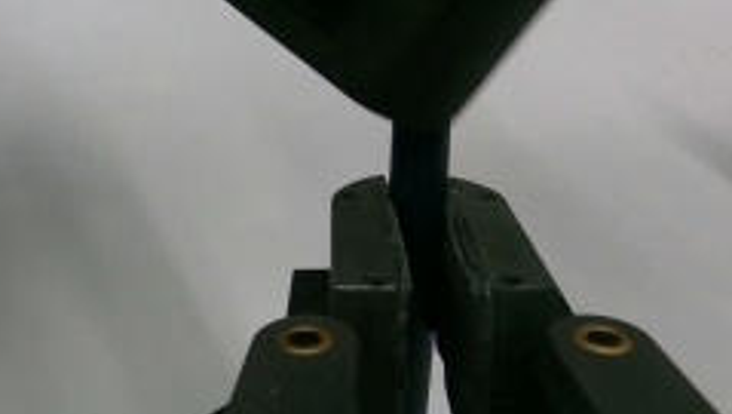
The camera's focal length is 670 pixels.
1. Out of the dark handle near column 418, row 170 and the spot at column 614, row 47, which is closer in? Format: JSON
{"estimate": "dark handle near column 418, row 170"}
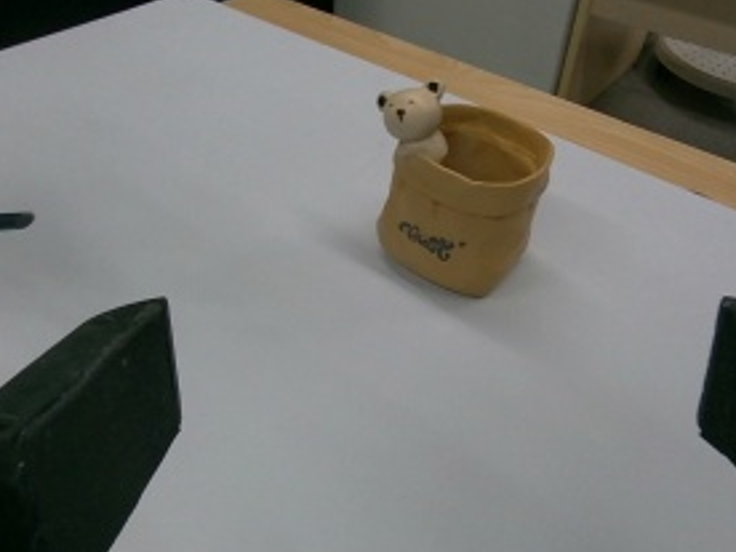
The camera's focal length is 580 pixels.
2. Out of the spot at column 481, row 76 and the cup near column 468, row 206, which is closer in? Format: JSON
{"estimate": "cup near column 468, row 206"}
